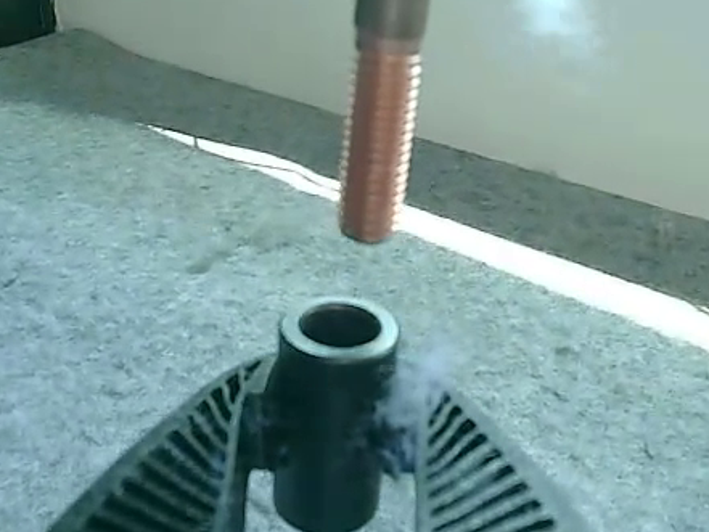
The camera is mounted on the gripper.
Which of these two is further from the camera: the point at (677,397), the black sleeve at pixel (333,405)?
It's the point at (677,397).
The point at (214,372) is further than the point at (251,462) by how much?
Looks like 21.2 centimeters.
How much distance separates the camera from the point at (465,312)?
Somewhere near 36.4 centimeters.
Given 12 centimeters, is the point at (690,505) nearer the camera than that?
No.
What distance is the point at (478,222) from the camera at?
43.9 centimeters or so.
Compute the depth of the point at (86,211) in camera coordinates.
Approximately 43.6 centimeters.
